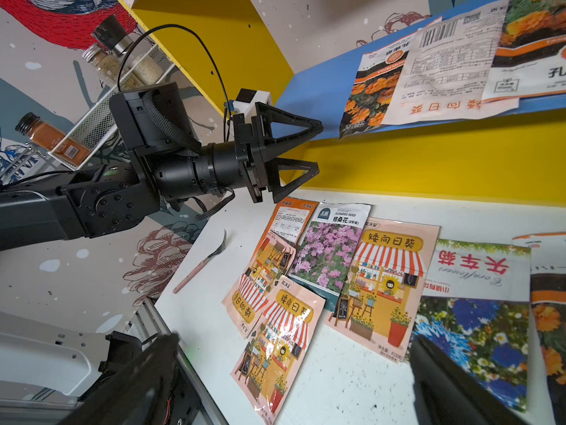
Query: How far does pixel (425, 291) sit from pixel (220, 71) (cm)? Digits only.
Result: 45.7
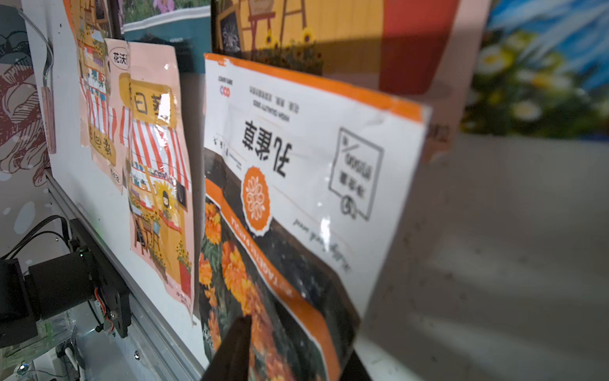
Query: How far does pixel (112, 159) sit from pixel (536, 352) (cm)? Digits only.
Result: 28.6
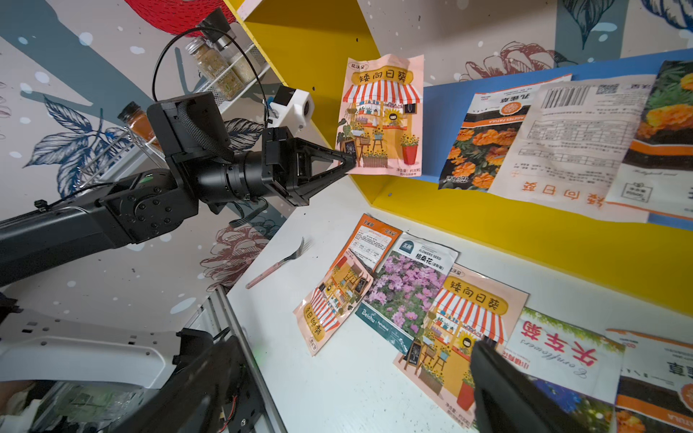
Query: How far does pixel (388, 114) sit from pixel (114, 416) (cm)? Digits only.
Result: 94.7
